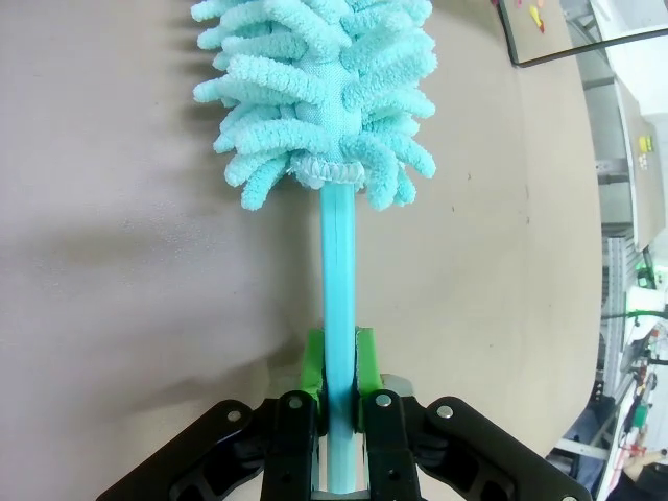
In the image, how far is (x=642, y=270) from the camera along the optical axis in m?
1.105

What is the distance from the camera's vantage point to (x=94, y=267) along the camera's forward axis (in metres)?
0.106

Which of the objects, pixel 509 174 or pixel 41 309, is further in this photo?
pixel 509 174

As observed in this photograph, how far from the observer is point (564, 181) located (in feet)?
1.004

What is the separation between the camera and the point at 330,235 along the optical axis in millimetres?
113

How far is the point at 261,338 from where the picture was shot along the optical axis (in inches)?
5.64

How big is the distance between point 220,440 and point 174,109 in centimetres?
11.1

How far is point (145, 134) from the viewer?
11.4 centimetres

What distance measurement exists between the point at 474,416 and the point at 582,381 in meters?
0.380

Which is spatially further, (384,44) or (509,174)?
(509,174)

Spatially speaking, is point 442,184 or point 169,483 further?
point 442,184

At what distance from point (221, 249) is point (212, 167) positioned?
3.1 centimetres

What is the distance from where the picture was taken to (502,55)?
0.811 feet

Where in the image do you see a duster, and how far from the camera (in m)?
(318, 93), 0.100 m

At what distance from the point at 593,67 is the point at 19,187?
2471mm

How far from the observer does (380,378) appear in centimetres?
12.1

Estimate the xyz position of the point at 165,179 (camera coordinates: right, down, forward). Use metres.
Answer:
(-0.061, -0.031, 0.120)

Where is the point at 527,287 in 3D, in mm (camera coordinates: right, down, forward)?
(141, 15, 262)
